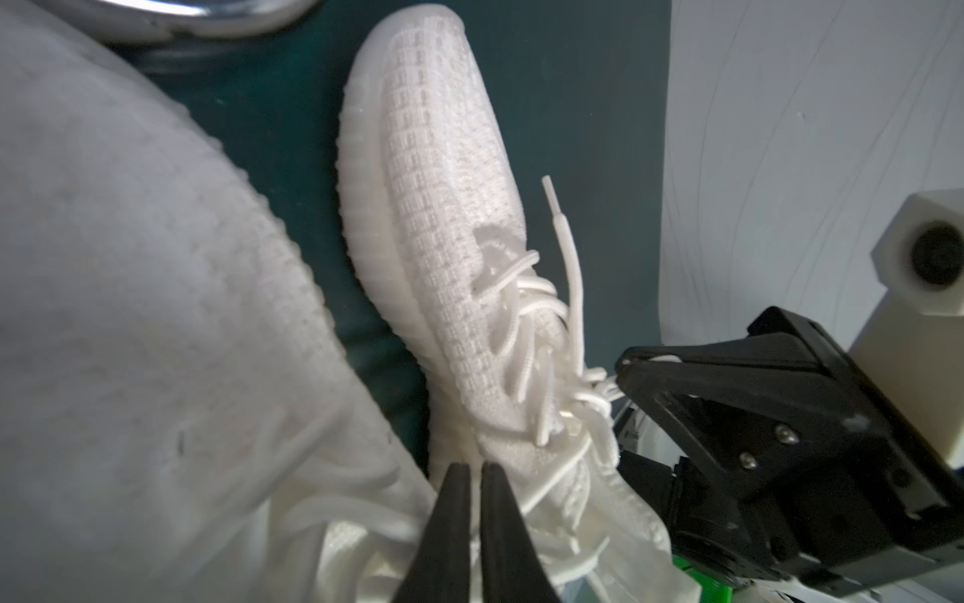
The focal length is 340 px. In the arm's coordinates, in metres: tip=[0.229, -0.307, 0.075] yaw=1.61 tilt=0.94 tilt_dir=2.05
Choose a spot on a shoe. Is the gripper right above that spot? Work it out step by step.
Shoe: pixel (433, 220)
Spot straight below the gripper: (350, 413)
Error right in the picture ≈ 0.005 m
Error up in the picture ≈ 0.070 m
Picture right, in the arm's axes = (cos(yaw), sin(yaw)) = (cos(1.61), sin(1.61)) = (-0.039, 0.999)
Picture up, in the arm's axes = (-sin(yaw), cos(yaw)) = (-0.999, -0.039)
Move = error right × picture right + error up × picture up = 0.005 × (-0.039, 0.999) + 0.070 × (-0.999, -0.039) = (-0.070, 0.002) m
Target = tip + move = (0.229, -0.307) + (-0.070, 0.002) = (0.159, -0.305) m
Length of the move = √((-0.070)² + 0.002²) = 0.070 m
Lined up (within 0.02 m)? 0.070 ≥ 0.02, so no
